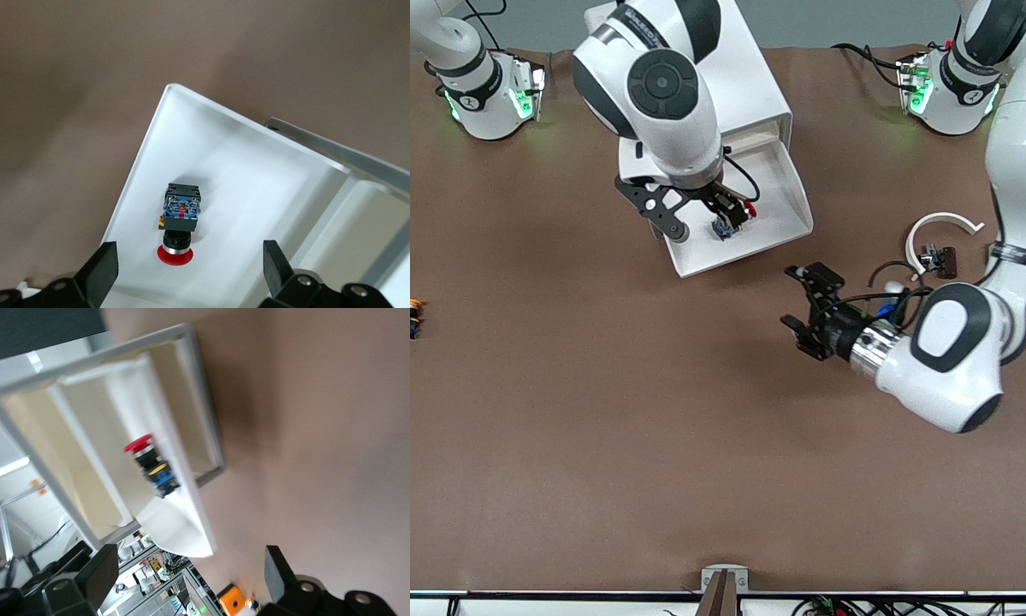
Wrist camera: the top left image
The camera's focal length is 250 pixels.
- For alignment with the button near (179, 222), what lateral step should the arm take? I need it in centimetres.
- 1.4 centimetres to the left.
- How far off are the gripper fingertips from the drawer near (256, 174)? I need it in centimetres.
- About 12.8 centimetres.
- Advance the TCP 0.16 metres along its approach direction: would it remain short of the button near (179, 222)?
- No.
